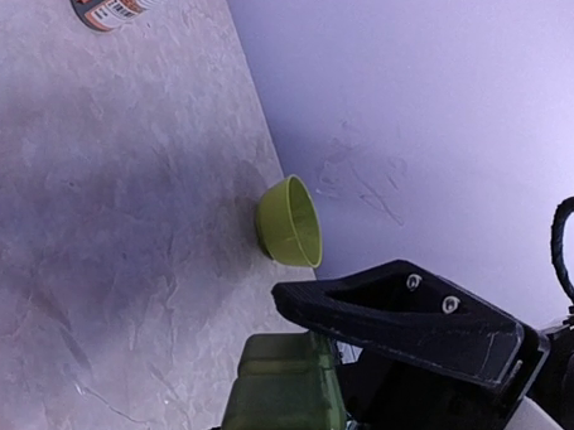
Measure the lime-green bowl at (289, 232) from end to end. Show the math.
Physical span ≈ 9.5 cm
Opposite edges: (279, 183), (295, 265)
Span in the image = √((295 - 279)² + (265 - 183)²) = 84 px
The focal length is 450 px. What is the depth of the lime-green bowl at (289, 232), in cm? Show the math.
Distance from the camera = focal length × physical span / span in the image = 450 × 9.5 / 84 = 50.9 cm
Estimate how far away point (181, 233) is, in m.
0.362
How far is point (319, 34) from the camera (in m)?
0.657
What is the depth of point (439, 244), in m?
0.719
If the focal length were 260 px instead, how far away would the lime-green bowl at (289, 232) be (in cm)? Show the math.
Distance from the camera = focal length × physical span / span in the image = 260 × 9.5 / 84 = 29.4 cm
